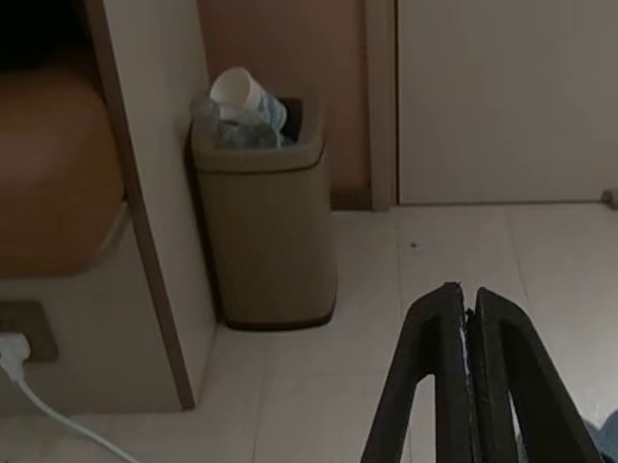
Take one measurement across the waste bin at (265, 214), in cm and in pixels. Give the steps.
Actual span ≈ 16.6 cm
Endpoints: (207, 223), (330, 205)
Span in the image = √((330 - 207)² + (223 - 205)²) = 124 px
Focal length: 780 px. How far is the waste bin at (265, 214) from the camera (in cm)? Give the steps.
Depth = focal length × actual span / span in the image = 780 × 16.6 / 124 = 104.4 cm
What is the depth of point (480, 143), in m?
1.315
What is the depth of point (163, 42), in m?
0.914
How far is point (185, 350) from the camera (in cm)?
97.9
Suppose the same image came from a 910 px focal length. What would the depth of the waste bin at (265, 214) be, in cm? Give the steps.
Depth = focal length × actual span / span in the image = 910 × 16.6 / 124 = 121.8 cm
